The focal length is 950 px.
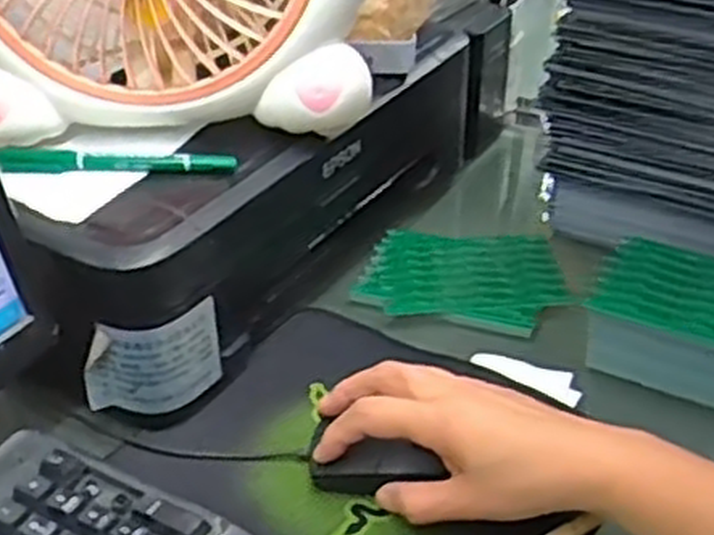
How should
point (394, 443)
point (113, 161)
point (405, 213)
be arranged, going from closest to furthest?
1. point (394, 443)
2. point (113, 161)
3. point (405, 213)

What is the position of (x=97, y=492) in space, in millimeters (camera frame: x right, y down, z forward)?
(-132, 114, 479)

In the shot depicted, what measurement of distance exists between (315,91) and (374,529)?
253mm

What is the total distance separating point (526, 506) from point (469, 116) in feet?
1.363

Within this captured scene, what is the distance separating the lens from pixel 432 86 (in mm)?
714

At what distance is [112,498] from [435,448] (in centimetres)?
16.5

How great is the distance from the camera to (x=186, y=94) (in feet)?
1.867

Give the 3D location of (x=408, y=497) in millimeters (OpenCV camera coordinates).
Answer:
(26, 116, 475)

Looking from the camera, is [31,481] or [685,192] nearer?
[31,481]

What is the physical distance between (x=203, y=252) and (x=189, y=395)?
0.086 meters

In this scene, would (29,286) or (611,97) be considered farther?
(611,97)

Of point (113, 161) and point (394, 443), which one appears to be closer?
point (394, 443)

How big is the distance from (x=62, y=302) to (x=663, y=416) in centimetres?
36.5

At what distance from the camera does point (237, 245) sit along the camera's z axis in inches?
22.25

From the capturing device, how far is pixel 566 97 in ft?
2.210

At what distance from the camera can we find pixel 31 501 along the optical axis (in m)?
0.462

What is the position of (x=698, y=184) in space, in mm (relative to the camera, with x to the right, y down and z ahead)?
(229, -55, 642)

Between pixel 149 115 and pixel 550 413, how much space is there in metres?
0.295

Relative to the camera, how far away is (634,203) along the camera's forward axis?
0.675 metres

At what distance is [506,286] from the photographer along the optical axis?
2.165 ft

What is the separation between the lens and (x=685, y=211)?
656 mm

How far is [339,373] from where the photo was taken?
1.942 ft

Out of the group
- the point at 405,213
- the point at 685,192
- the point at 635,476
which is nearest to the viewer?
the point at 635,476
